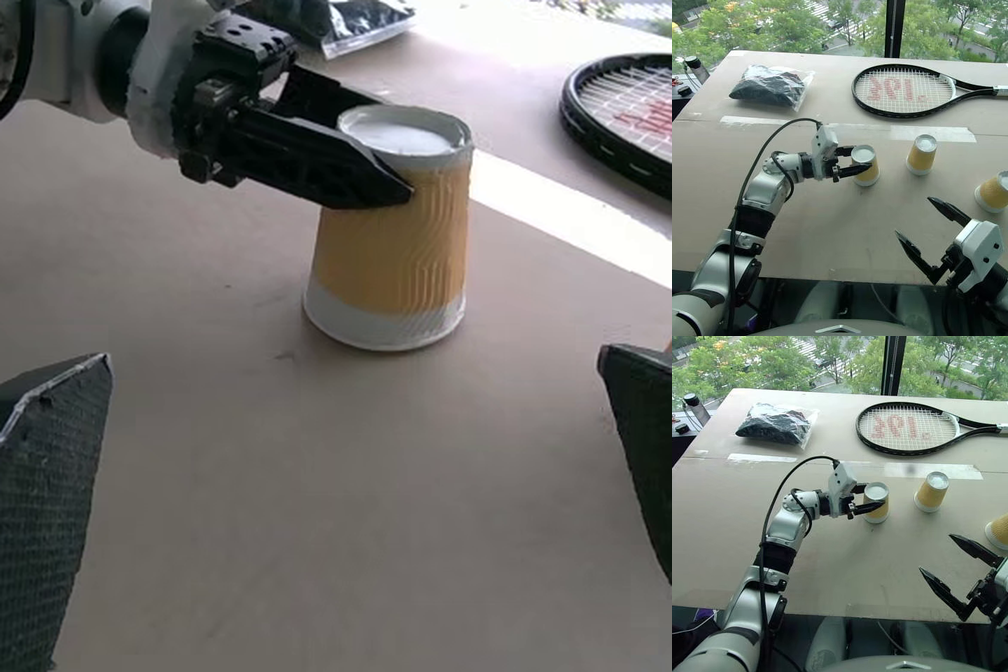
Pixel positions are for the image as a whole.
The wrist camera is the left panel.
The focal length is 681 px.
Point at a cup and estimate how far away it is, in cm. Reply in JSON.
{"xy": [392, 236], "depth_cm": 26.2}
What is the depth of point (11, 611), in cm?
6.7
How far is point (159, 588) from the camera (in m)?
0.20
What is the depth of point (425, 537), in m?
0.22
